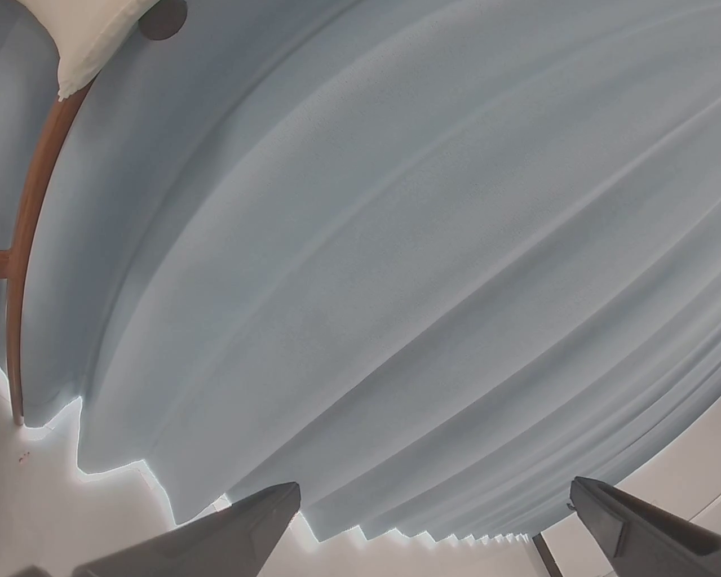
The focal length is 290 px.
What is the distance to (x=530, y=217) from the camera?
25.2cm

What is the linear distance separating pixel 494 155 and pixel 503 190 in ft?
0.131

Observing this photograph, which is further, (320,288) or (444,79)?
(320,288)

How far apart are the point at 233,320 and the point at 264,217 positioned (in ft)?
0.503

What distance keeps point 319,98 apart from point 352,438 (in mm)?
439

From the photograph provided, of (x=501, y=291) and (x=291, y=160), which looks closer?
(x=291, y=160)

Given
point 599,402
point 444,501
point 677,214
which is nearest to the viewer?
point 677,214

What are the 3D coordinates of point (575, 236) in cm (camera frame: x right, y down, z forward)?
(28.6, -8.2, 33.3)

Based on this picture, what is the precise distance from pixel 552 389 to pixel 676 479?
2107 mm

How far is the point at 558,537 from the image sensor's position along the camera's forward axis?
1314mm

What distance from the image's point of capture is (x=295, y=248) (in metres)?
0.324

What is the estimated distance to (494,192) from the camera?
26.8cm

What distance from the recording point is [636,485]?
1.140 metres

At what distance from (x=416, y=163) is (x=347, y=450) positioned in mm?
422

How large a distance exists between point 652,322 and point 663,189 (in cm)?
25.7

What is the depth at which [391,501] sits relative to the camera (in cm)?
53.1

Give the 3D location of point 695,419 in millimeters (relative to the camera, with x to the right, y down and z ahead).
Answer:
(2275, 819, 1026)

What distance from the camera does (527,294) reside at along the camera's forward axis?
35.4cm

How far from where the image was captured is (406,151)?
0.290 metres

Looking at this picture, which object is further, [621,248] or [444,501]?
[444,501]

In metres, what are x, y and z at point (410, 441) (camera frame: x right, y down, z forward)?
(0.070, 0.231, 0.401)

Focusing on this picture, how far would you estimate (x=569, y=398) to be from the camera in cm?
42.5

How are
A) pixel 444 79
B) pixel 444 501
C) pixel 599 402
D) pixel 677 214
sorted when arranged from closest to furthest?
1. pixel 444 79
2. pixel 677 214
3. pixel 599 402
4. pixel 444 501
